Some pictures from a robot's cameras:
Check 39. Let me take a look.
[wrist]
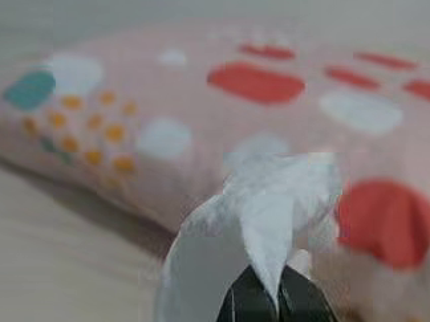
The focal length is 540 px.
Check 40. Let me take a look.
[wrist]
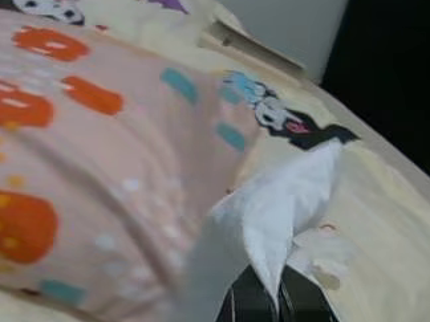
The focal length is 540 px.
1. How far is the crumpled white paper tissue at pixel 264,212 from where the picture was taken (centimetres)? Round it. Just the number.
11
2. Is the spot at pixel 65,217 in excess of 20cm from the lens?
yes
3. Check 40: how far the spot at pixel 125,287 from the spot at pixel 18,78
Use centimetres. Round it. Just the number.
21
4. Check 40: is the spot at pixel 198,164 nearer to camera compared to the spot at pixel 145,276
no
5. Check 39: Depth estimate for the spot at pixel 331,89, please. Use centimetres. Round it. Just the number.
40
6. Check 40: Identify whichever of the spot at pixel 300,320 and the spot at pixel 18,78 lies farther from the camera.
spot at pixel 18,78
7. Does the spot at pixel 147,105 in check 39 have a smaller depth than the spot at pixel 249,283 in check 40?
no
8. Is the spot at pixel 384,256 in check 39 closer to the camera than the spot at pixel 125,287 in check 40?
yes
